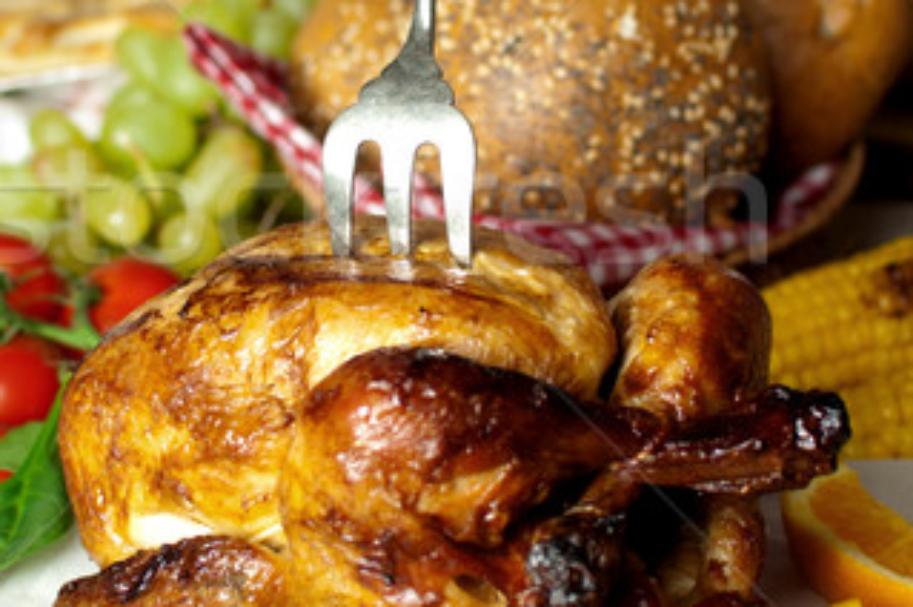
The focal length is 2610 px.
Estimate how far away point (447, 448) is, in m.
0.584
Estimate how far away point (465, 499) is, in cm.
58.8
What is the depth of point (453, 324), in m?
0.614
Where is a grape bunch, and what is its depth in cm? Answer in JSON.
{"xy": [155, 150], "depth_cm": 89.9}
